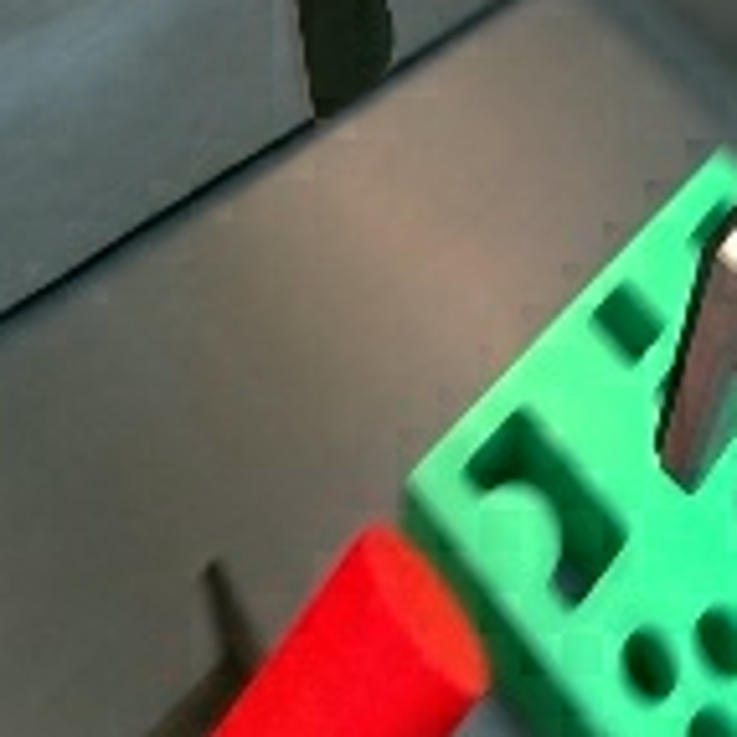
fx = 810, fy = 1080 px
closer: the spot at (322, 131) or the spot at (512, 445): spot at (512, 445)
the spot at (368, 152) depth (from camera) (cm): 46.2
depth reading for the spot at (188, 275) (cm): 41.8
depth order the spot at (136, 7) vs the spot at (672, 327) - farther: spot at (136, 7)
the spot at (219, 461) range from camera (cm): 37.6
